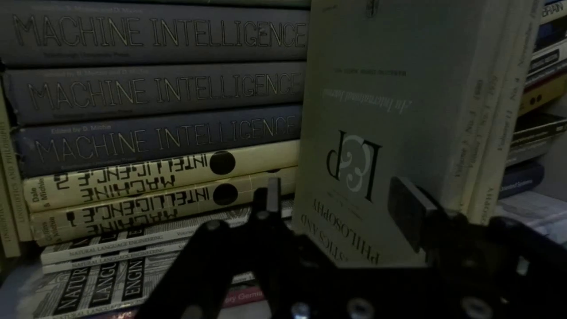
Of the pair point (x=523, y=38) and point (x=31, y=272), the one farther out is point (x=31, y=272).
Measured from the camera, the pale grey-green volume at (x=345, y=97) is 216 mm away.
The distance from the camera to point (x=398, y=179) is 157 mm.
